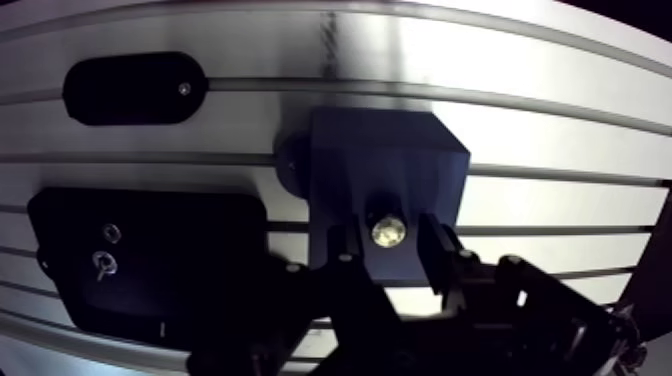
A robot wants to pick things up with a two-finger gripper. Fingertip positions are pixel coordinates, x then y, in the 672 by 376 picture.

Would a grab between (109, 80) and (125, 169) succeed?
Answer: No

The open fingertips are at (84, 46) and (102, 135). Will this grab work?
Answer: Yes

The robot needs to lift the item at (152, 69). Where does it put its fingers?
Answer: [[128, 39], [136, 138]]

